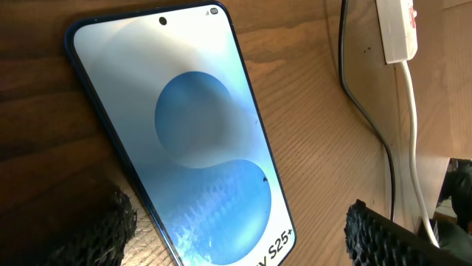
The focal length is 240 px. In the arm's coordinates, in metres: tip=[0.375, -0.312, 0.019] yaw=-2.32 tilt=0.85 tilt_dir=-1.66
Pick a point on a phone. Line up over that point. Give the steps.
Phone: pixel (156, 58)
Going straight down, the gripper lands at: (201, 205)
Error right in the image ≈ -0.022 m
Error up in the image ≈ 0.065 m
Image right, in the arm's axes = (cos(yaw), sin(yaw)) = (cos(-2.32), sin(-2.32)) = (-0.681, -0.732)
Image up, in the arm's axes = (-sin(yaw), cos(yaw)) = (0.732, -0.681)
Move = error right × image right + error up × image up = -0.022 × (-0.681, -0.732) + 0.065 × (0.732, -0.681) = (0.063, -0.028) m
Target = tip + move = (0.375, -0.312) + (0.063, -0.028) = (0.438, -0.340) m
Distance to move = √(0.063² + (-0.028)²) = 0.069 m
Lined up already (within 0.02 m)? 0.069 ≥ 0.02, so no
